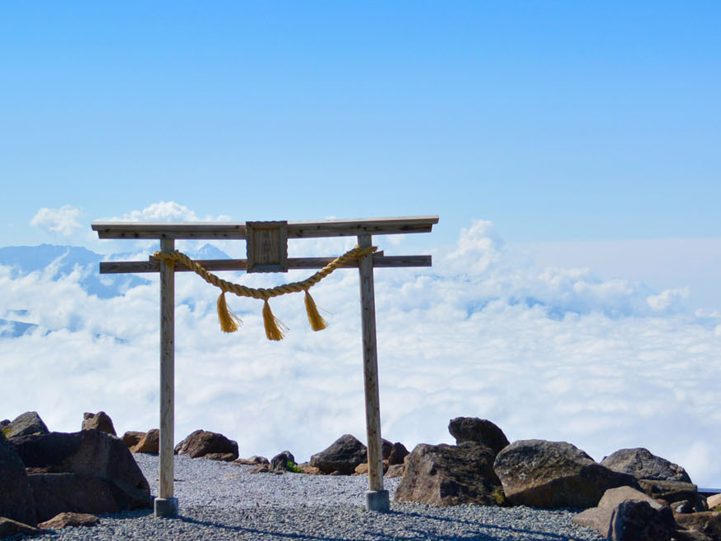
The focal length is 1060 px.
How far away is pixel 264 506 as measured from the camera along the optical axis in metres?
14.3

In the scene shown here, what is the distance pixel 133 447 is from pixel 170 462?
7.21 metres

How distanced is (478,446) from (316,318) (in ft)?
10.5

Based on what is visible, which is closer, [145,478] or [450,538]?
[450,538]

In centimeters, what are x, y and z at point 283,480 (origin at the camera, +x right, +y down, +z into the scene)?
(-124, 338, 1707)

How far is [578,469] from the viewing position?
45.3ft

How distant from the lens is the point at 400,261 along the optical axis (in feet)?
46.4

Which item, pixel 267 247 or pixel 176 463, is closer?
pixel 267 247

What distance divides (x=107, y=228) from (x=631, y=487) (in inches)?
299

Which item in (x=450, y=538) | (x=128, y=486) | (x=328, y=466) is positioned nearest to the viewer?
(x=450, y=538)

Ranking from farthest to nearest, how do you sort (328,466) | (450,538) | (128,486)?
(328,466)
(128,486)
(450,538)

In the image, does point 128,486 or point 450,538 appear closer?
point 450,538

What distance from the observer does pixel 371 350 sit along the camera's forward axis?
46.0ft

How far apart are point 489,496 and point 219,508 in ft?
11.9

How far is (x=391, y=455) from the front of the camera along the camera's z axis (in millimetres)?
19141

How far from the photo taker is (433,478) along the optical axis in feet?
47.7

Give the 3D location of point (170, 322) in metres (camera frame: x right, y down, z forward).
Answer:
(-2.48, 0.69, 13.80)

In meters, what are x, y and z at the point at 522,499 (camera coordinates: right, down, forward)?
(2.13, 3.01, 13.92)

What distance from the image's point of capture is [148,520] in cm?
1315

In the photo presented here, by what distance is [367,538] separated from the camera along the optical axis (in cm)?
1214

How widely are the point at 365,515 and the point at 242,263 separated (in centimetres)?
362

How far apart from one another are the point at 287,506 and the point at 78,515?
288cm

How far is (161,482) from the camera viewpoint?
13527mm
